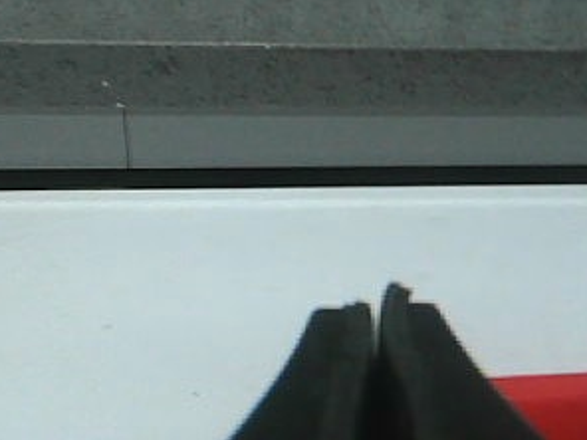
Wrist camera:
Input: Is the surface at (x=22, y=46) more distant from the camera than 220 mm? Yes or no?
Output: Yes
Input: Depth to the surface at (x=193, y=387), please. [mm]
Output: ~464 mm
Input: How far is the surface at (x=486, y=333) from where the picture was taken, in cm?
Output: ~49.3 cm
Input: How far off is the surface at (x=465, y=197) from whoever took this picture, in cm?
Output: ~58.9 cm
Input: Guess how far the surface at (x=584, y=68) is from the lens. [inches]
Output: ~21.6 in
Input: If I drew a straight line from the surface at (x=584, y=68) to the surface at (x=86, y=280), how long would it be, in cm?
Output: ~30.1 cm
